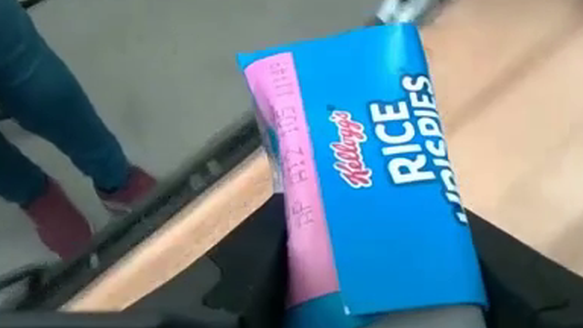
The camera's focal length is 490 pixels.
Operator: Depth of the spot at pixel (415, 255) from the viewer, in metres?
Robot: ~0.074 m
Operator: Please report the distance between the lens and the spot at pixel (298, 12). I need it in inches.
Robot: ~55.0 in
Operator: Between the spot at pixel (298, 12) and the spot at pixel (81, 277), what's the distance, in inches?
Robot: ~50.3 in
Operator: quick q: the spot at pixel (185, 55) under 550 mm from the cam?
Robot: no
